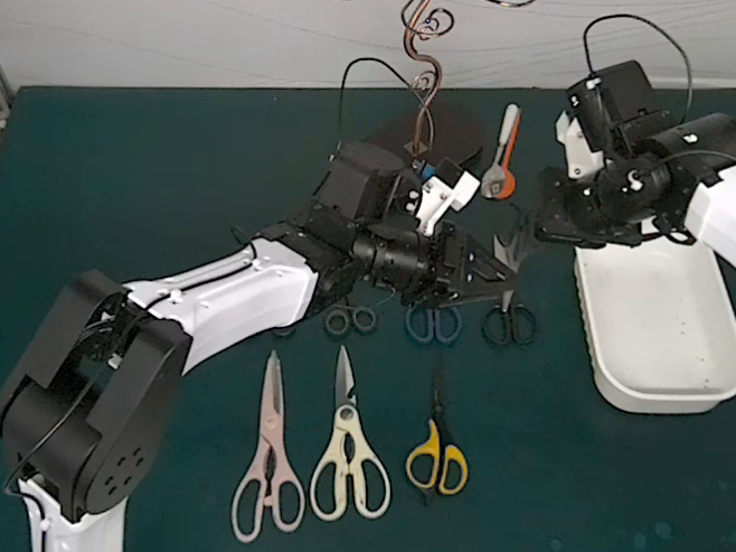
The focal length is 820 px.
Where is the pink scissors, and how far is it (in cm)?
(276, 486), 86.4 cm
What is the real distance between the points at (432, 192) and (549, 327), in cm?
27.4
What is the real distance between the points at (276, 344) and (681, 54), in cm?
57.0
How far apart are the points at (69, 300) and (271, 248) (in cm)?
19.7
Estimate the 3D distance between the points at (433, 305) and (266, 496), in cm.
27.8
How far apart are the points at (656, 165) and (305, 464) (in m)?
0.504
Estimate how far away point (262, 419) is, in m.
0.912
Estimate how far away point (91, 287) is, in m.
0.537
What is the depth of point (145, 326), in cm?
54.2
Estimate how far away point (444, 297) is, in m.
0.775
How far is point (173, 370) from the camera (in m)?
0.503
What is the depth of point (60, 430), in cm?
50.2
